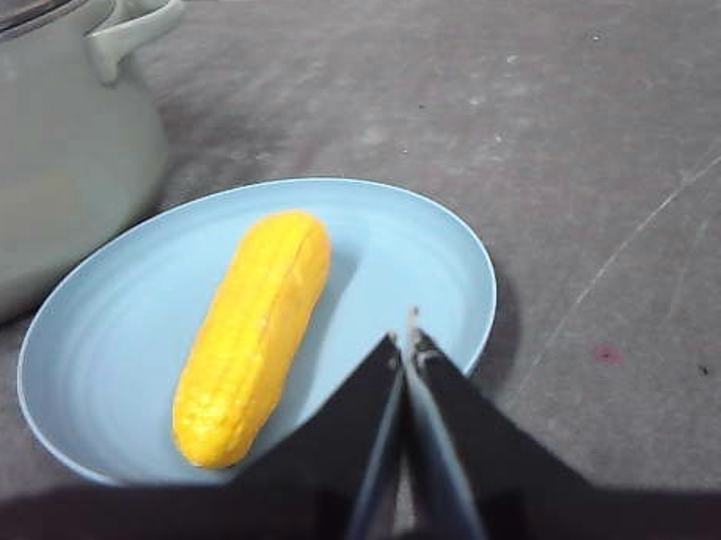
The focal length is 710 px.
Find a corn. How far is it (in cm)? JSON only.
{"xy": [231, 380], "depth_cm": 25.4}
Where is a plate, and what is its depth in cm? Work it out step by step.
Pixel: (106, 347)
Edge pixels: (28, 421), (465, 224)
Span in pixels = √((465 - 28)² + (421 - 224)²) = 479 px
True span ≈ 19.9 cm
Distance = focal length × true span / span in pixels = 710 × 19.9 / 479 = 29.5 cm
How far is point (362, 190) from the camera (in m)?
0.384
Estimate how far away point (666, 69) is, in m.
0.527
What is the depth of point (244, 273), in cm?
30.0
